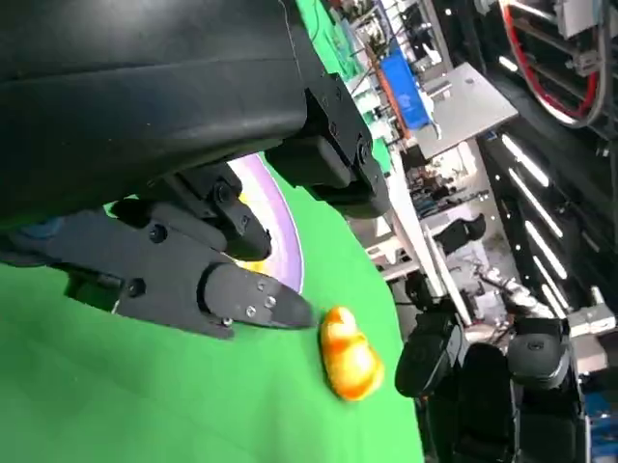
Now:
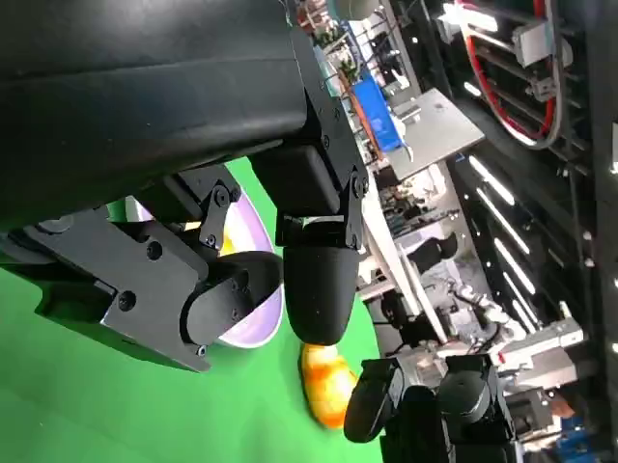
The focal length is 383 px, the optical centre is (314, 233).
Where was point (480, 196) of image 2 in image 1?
[512, 176]
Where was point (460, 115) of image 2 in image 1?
[492, 91]
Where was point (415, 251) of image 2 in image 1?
[442, 232]
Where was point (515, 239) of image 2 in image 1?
[547, 222]
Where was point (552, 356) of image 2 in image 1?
[580, 342]
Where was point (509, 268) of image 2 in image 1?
[539, 252]
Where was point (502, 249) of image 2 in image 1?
[533, 232]
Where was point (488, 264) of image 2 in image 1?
[517, 247]
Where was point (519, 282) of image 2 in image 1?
[550, 266]
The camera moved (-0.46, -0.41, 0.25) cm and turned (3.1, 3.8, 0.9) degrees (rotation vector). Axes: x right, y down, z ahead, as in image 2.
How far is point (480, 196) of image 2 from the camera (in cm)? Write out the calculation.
In image 1: (512, 176)
Lens distortion: small
With the camera's turn undone = (512, 176) rotated by (-3.1, -3.8, -0.9) degrees = (479, 196)
Shift in x = 479 − 480 = -1 px, too small to triangulate
Depth by eye ≈ 540.8 cm
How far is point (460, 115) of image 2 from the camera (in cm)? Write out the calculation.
In image 1: (492, 91)
Lens distortion: small
With the camera's turn undone = (492, 91) rotated by (-3.1, -3.8, -0.9) degrees = (457, 115)
Shift in x = 457 − 460 = -3 px, too small to triangulate
Depth by eye ≈ 153.3 cm
